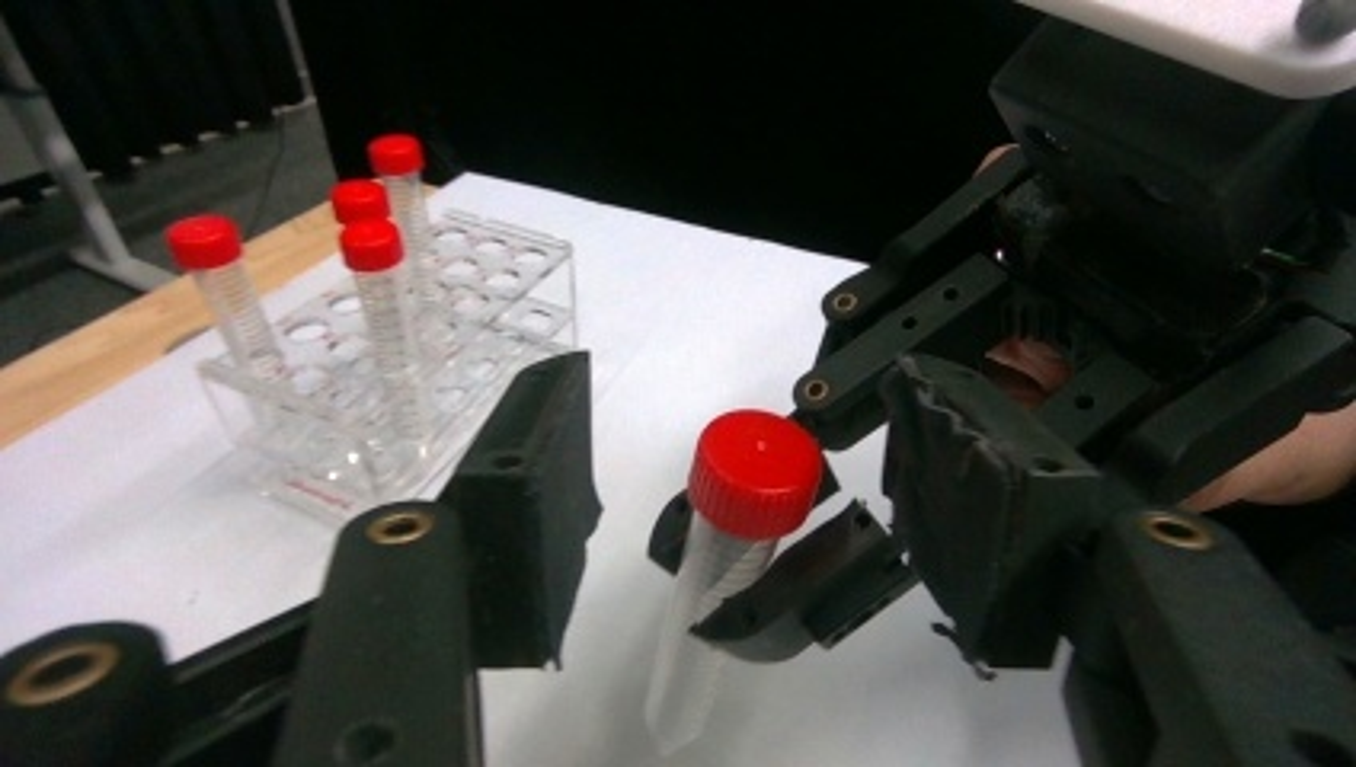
The red cap at (759, 461) is roughly 0.8 inches across.
The red cap at (759, 461) is at a depth of 4.5 inches.
